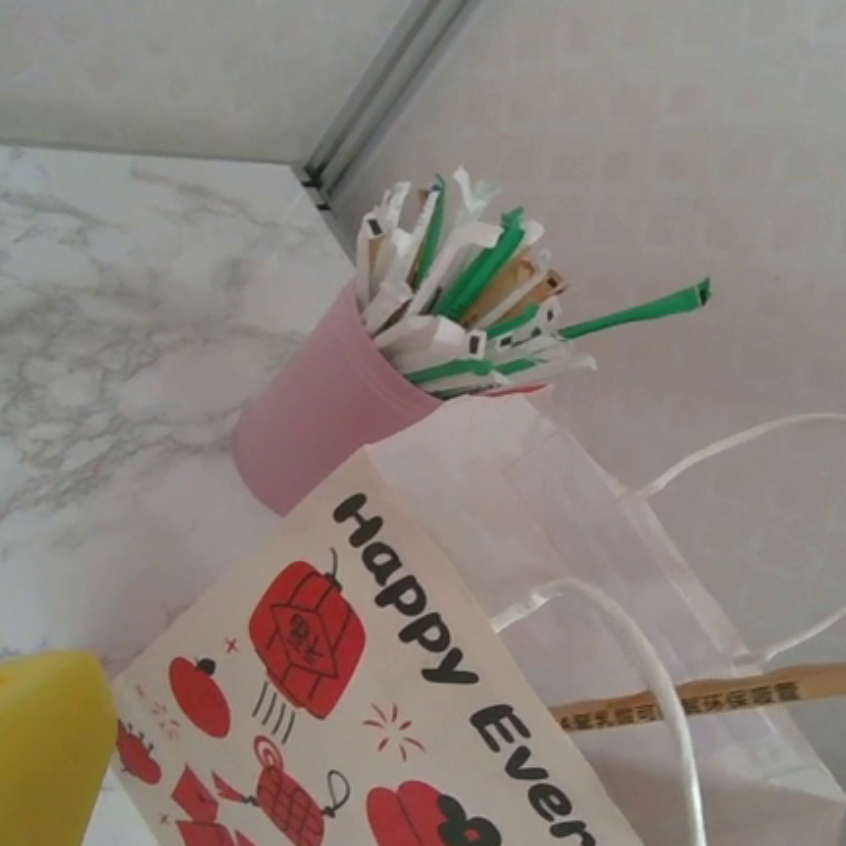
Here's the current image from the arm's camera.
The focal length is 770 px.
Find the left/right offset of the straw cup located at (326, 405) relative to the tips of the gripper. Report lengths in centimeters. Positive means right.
-10.4
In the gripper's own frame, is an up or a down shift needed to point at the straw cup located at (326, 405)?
down
